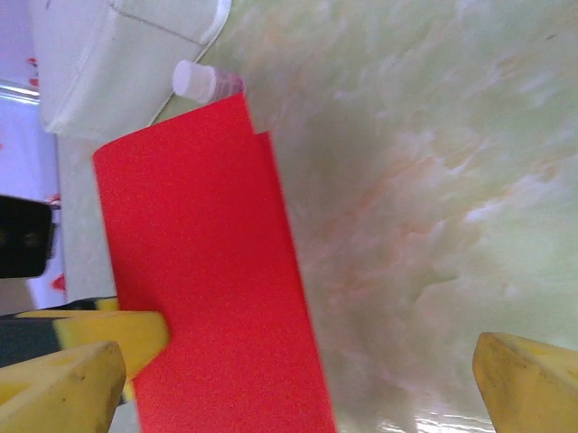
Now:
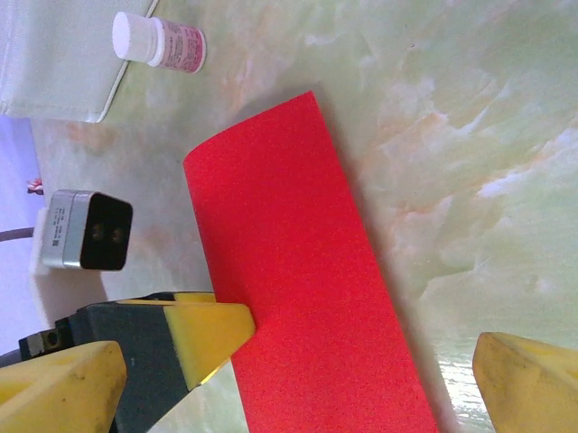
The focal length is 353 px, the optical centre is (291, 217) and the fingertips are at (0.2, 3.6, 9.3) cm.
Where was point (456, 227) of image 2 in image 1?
[447, 245]
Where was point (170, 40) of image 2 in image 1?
[219, 84]
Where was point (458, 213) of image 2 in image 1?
[448, 233]
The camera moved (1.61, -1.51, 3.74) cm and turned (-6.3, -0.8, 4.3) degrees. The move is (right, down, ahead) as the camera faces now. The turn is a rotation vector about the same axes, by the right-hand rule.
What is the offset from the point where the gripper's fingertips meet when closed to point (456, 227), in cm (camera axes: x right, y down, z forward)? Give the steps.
In image 1: (447, 245)
Lens distortion: small
Without the rotation = (447, 245) rotated by (6.3, 0.8, -4.3) degrees = (453, 194)
Disparity in y = 194 - 227 = -33 px
Pixels from centre = 194 - 217 = -23 px
Depth = (focal length × move down - pixels from centre × move ahead) / disparity = (353 × (-1.51) - (-23) × 3.74) / (-33) = (-533.03 - (-86.02)) / (-33) = -447.01 / (-33) = 13.5 cm
Right of the camera = (x - centre x) × depth / focal length = (456 - 291) × 13.5 / 353 = 6.3 cm
Down from the camera = (y - centre y) × depth / focal length = (227 - 217) × 13.5 / 353 = 0.4 cm
Offset = (right, down, depth) - fingertips = (6.3, 0.4, 13.5) - (0.2, 3.6, 9.3) = (6.1, -3.2, 4.2) cm
Between the fingers? no
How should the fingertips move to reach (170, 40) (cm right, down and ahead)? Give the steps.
In image 1: (219, 84)
Lens distortion: small
Without the rotation = (219, 84) rotated by (6.3, 0.8, -4.3) degrees = (209, 44)
Disparity in x = 209 - 170 = 39 px
Pixels from centre = 209 - 291 = -82 px
Depth = (focal length × move right - pixels from centre × move ahead) / disparity = (353 × 1.61 - (-82) × 3.74) / 39 = (568.33 - (-306.68)) / 39 = 875.01 / 39 = 22.4 cm
Right of the camera ≈ -7.8 cm
Down from the camera ≈ -11.4 cm
Offset = (right, down, depth) - fingertips = (-7.8, -11.4, 22.4) - (0.2, 3.6, 9.3) = (-8.0, -15.0, 13.1) cm
Between the fingers? no
